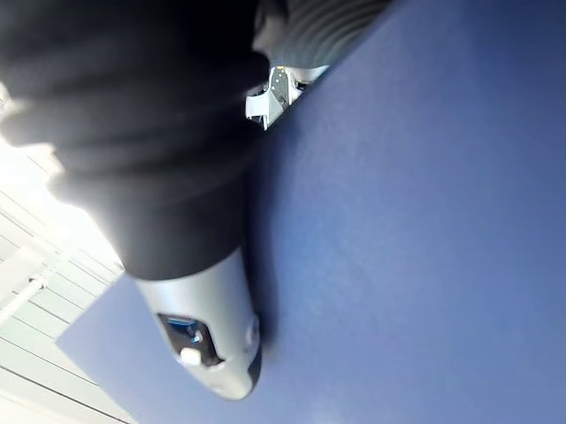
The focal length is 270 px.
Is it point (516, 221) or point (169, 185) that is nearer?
point (169, 185)

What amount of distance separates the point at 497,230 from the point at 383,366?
77 millimetres

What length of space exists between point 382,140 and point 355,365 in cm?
10.5

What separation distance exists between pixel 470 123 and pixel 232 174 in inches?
2.95

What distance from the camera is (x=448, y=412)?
12.9cm

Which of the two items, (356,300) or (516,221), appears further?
(356,300)

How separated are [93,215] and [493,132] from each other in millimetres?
116

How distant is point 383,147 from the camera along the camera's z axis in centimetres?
9.5

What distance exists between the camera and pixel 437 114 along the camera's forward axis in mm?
86

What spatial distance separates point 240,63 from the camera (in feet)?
0.218

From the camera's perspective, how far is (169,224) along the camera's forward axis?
2.80 inches

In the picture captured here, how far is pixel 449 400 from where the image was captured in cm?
12.5

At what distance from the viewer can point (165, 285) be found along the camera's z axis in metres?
0.080

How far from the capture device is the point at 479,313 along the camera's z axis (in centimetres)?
10.1

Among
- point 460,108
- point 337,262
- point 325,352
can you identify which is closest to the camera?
point 460,108

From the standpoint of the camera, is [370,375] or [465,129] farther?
[370,375]

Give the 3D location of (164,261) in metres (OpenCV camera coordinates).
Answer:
(-0.031, 0.011, 0.076)

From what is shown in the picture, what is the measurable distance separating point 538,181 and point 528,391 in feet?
0.296

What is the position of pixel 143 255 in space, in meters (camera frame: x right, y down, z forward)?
(-0.037, 0.009, 0.076)

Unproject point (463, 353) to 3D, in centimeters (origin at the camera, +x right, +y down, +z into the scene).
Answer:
(7.6, 5.3, 10.8)

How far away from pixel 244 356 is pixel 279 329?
46 mm

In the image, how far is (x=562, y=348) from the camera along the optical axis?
0.335ft

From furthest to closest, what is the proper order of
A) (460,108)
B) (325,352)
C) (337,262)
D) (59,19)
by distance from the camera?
(325,352)
(337,262)
(460,108)
(59,19)
